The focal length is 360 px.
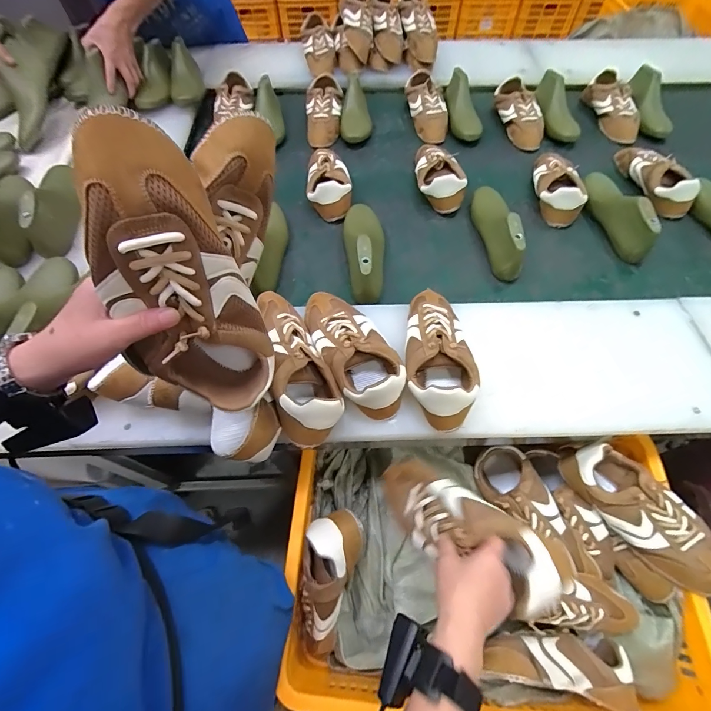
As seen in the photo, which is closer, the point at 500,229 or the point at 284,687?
the point at 284,687

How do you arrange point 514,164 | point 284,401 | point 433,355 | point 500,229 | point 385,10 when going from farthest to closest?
point 385,10 > point 514,164 > point 500,229 > point 433,355 > point 284,401

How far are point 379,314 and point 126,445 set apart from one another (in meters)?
0.457

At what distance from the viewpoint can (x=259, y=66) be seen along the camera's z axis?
118.4 cm

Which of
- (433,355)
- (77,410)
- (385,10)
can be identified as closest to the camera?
(77,410)

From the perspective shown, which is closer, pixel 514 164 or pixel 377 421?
pixel 377 421

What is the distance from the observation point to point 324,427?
484mm

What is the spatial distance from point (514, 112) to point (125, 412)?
1.180 m

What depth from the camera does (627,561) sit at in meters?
0.563

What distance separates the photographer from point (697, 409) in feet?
1.824

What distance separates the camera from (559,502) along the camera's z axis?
594mm

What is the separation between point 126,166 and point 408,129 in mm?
1016

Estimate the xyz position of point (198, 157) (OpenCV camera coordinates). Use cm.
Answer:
(-12.5, -15.8, 29.0)

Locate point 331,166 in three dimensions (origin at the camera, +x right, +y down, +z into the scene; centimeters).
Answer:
(-5.6, -44.6, 85.9)

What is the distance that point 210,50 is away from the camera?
1155 millimetres

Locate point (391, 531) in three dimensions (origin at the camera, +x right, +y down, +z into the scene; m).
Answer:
(0.062, 0.302, 0.624)

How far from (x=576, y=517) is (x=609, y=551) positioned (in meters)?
0.061

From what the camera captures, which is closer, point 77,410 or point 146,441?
point 77,410

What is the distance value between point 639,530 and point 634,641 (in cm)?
16.8

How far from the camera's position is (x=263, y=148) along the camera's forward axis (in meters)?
0.308

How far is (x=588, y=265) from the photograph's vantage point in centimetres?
78.4

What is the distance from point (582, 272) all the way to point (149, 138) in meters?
0.818

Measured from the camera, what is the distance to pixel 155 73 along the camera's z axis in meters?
1.016
